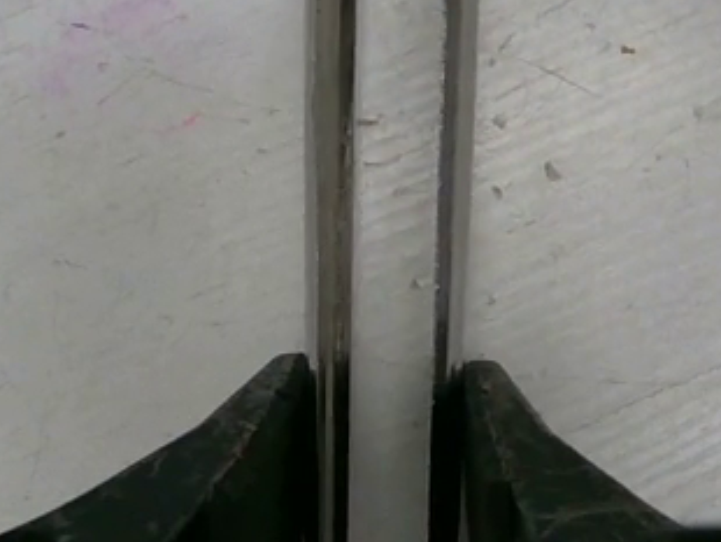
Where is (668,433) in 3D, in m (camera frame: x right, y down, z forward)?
(0.051, 0.027, 0.147)

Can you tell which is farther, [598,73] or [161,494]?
[598,73]

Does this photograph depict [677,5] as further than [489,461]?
Yes

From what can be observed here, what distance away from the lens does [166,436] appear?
15.6cm

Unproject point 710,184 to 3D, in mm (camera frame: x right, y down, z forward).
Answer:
(58, -14, 149)

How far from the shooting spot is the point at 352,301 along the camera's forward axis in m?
0.15

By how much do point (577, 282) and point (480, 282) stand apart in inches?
0.64

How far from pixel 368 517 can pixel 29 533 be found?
0.258ft

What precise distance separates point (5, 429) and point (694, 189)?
0.12 m

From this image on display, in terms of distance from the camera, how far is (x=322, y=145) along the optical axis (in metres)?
0.16

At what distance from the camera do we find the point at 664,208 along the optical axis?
0.15 meters

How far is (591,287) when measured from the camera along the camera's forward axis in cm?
15.0

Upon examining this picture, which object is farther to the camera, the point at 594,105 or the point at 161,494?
the point at 594,105

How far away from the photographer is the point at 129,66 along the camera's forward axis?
0.525 ft

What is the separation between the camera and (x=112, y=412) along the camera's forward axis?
0.16 m

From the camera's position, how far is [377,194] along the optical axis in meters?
0.15

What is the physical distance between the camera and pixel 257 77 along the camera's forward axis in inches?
6.20

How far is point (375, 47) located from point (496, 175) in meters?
0.03

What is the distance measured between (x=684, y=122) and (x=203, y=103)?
81 millimetres

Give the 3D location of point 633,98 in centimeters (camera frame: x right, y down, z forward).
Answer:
(4.6, -2.9, 15.1)
